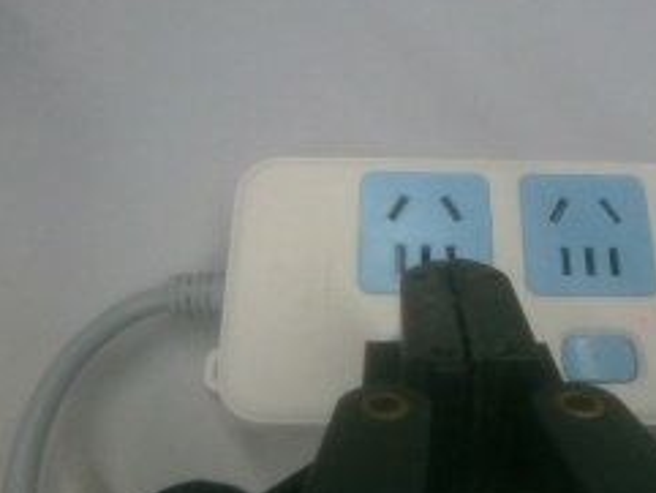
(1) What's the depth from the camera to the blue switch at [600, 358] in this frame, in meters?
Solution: 0.136 m
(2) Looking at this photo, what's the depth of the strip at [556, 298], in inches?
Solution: 5.6 in
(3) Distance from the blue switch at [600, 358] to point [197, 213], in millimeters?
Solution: 126 mm
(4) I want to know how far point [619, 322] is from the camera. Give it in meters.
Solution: 0.139 m
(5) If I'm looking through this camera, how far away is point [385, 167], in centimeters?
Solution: 16.0 cm
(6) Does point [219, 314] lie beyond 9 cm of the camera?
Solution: yes
